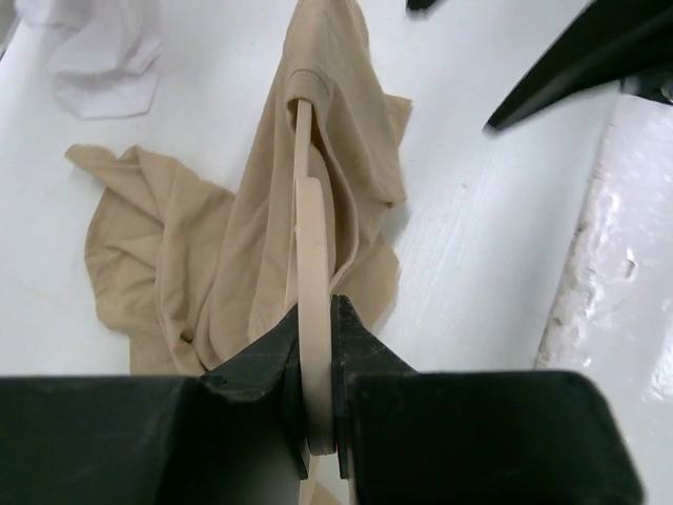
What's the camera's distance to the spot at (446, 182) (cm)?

Its depth is about 42.0 centimeters.

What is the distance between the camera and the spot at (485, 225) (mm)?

Somewhere near 409 millimeters.

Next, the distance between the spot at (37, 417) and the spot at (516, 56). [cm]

It's about 50.8 centimeters.

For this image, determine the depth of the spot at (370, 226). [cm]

It's 36.5 centimeters away.

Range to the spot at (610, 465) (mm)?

Around 30 millimeters.

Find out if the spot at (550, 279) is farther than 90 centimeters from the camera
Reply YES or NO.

NO

